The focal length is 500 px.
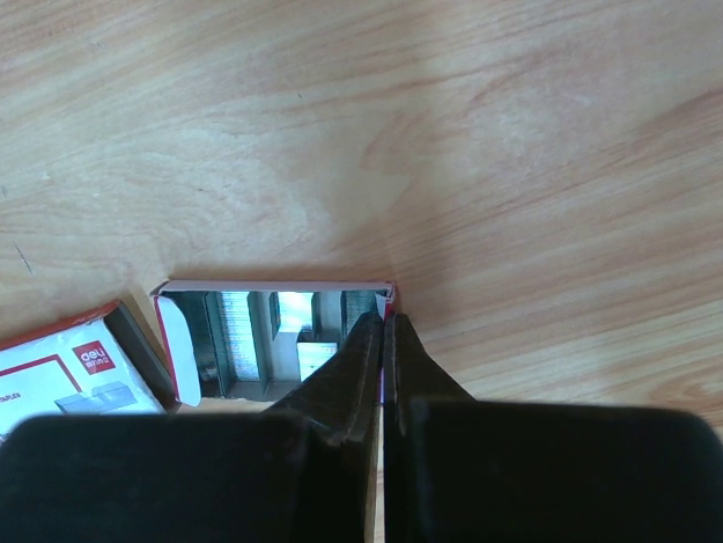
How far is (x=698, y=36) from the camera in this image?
113mm

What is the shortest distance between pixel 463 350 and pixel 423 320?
1.6 centimetres

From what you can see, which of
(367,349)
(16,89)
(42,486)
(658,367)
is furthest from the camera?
(658,367)

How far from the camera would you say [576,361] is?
153 millimetres

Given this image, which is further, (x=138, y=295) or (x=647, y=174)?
(x=138, y=295)

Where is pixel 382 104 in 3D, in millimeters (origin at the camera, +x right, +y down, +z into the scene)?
(5, -42, 125)

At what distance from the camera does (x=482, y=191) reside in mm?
133

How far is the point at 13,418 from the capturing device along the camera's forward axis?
16.5 cm

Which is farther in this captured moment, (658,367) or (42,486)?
(658,367)

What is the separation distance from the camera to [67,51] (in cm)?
12.6

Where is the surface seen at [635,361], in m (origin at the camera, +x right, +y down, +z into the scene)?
(0.086, 0.028, 0.151)

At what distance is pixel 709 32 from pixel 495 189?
61 millimetres

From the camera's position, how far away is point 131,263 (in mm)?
150

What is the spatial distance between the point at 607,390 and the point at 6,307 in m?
0.194

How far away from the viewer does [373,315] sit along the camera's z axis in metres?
0.141

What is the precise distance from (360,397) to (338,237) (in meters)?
0.065

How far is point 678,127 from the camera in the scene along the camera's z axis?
0.122 m

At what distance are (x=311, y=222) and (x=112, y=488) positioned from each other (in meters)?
0.111

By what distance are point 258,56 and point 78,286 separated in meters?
0.090

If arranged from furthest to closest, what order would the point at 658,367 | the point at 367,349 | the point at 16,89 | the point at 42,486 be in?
the point at 658,367 → the point at 16,89 → the point at 367,349 → the point at 42,486

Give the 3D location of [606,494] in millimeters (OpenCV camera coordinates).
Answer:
(15, 14, 30)

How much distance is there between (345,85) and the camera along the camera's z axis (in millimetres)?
124
